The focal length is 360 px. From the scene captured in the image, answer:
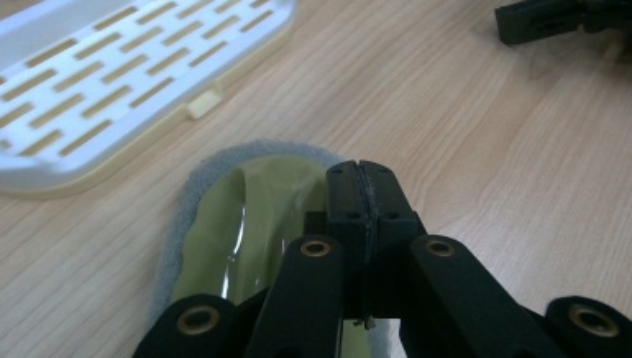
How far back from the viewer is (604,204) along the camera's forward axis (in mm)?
178

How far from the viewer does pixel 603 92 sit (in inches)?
8.37

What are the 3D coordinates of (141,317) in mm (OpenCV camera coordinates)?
(-63, 50, 129)

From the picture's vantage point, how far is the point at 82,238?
0.137 m

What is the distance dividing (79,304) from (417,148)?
15.5cm

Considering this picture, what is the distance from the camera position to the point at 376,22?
209mm

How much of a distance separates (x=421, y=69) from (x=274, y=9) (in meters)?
0.085

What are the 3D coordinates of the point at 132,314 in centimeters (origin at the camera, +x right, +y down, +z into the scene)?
(-6.6, 4.9, 12.9)

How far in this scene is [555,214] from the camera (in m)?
0.172

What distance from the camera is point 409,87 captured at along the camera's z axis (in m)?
0.191

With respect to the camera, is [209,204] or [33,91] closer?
[209,204]

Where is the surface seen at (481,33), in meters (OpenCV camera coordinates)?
(0.103, -0.090, 0.218)

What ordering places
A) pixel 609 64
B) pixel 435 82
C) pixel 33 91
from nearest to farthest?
1. pixel 33 91
2. pixel 435 82
3. pixel 609 64

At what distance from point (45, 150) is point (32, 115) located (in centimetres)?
1.8

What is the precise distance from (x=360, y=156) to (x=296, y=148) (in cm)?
3.0

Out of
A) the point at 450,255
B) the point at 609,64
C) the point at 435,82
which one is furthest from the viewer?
the point at 609,64

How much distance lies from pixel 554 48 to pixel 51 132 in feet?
0.904

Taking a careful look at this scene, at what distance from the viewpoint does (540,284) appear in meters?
0.156

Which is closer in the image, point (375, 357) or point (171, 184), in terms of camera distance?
point (375, 357)

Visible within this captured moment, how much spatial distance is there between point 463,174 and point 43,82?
190mm

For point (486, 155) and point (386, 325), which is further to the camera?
point (486, 155)

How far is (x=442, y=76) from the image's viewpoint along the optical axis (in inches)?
7.82

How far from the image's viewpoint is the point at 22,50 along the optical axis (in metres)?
0.148
